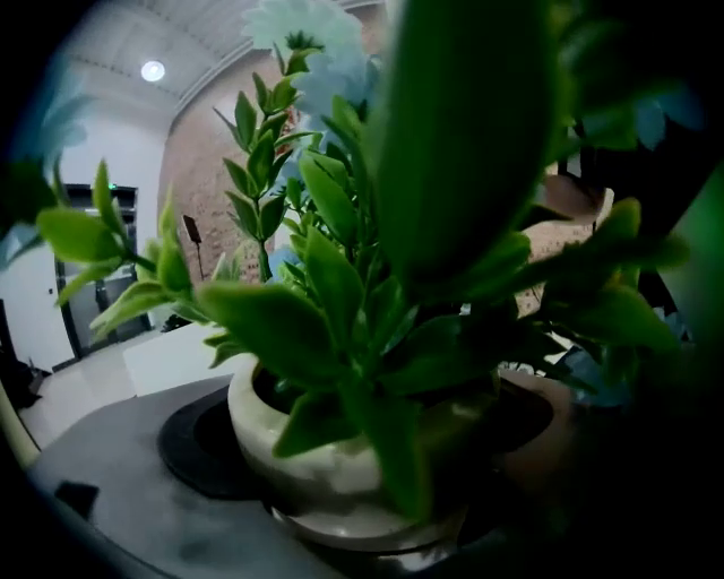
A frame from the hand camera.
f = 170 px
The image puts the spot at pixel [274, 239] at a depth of 1.67 m.
